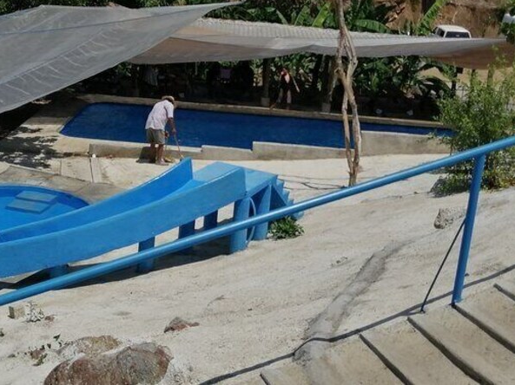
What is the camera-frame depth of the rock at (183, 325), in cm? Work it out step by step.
Edges: (164, 328), (199, 323)
True size across the view ≈ 25.7 cm
Size in pixels = sqrt((199 - 164)^2 + (328 - 323)^2) = 35 px
Focal length ≈ 820 px
Distance from the camera = focal length * true size / size in pixels = 820 * 25.7 / 35 = 602.1 cm
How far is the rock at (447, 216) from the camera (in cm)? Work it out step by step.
Edges: (435, 217), (464, 216)
True size across the view ≈ 30.2 cm
Size in pixels = sqrt((464 - 435)^2 + (217 - 216)^2) = 29 px
Distance from the camera = focal length * true size / size in pixels = 820 * 30.2 / 29 = 853.9 cm
